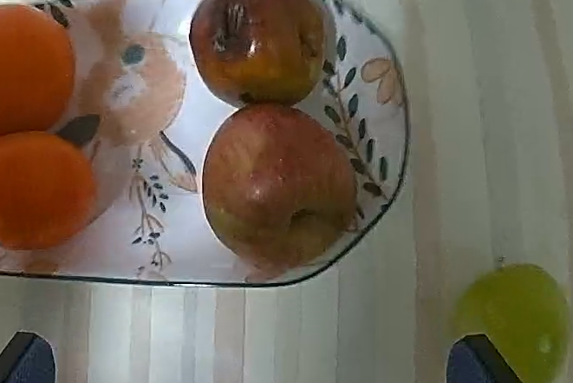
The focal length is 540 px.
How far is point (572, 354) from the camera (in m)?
0.225
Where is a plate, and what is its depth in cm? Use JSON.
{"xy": [144, 117], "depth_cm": 28.0}
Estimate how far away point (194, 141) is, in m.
0.272
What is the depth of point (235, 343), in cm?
25.2
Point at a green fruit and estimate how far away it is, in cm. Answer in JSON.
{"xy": [514, 306], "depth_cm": 19.8}
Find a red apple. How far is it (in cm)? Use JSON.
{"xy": [278, 180], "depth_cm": 19.7}
